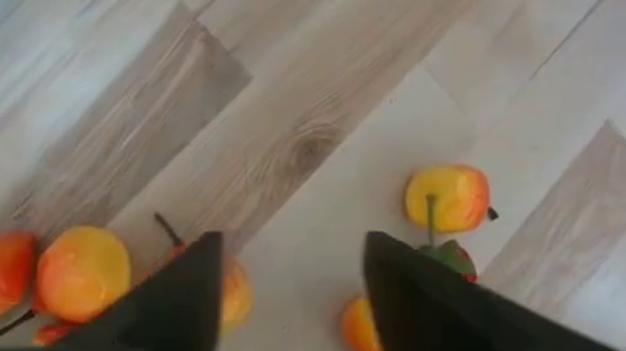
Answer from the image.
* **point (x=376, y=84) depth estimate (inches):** 8
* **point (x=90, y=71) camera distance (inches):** 7
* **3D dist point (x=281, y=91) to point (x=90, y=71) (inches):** 3
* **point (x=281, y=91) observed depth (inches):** 8
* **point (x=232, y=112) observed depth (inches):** 7
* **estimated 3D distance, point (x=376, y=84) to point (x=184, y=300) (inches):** 6
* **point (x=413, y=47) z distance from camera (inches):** 8
